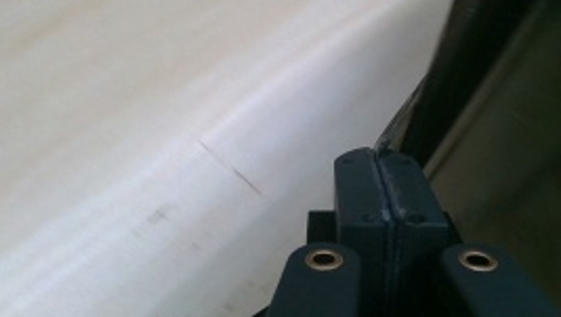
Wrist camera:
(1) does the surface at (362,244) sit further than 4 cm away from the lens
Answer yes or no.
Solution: Yes
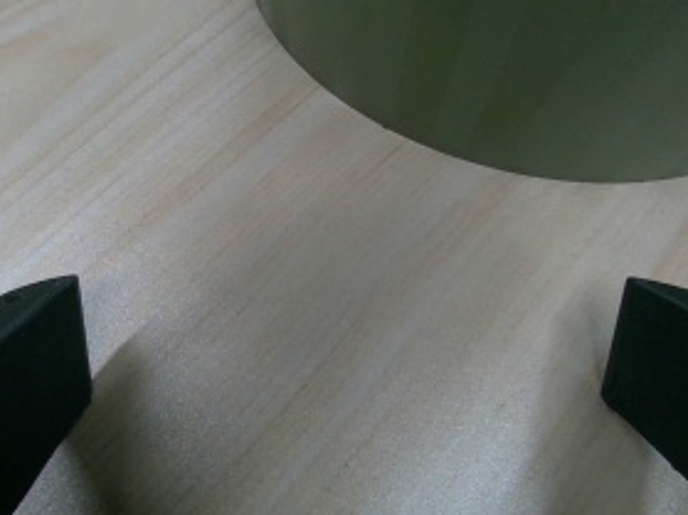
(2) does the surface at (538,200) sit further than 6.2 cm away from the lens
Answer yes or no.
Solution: Yes
